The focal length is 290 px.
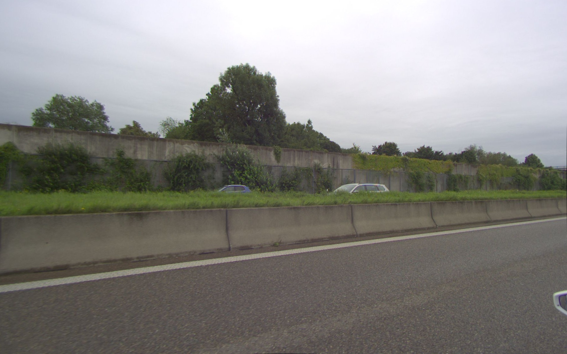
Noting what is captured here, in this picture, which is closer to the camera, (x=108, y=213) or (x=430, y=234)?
(x=108, y=213)

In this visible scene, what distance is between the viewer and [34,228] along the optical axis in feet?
14.8

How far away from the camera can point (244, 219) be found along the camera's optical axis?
630 cm

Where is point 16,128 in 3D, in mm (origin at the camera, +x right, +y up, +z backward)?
(-22079, 4027, -23836)

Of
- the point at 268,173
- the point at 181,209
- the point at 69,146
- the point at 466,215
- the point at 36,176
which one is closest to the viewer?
the point at 181,209

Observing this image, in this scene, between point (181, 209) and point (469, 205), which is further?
point (469, 205)

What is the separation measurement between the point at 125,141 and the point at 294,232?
26.9 metres

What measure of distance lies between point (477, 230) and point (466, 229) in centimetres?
29

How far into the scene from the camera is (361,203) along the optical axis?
26.7 feet

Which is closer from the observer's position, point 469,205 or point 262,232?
point 262,232

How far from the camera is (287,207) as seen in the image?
690 cm

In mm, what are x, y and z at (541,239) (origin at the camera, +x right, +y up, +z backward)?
(6780, -1525, -7694)

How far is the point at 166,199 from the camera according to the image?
604 centimetres

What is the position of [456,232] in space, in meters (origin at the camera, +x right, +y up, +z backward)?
(4.81, -1.45, -8.19)

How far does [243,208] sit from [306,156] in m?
33.0

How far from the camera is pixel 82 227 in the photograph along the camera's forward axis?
15.9 ft

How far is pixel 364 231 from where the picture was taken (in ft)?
26.0

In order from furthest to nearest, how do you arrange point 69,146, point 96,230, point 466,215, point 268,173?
point 268,173 > point 69,146 > point 466,215 > point 96,230

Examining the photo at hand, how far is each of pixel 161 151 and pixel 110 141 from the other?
4551 mm

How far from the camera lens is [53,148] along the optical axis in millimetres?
24954

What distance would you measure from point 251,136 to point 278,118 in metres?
6.74

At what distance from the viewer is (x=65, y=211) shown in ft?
16.0

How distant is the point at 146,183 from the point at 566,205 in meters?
31.0
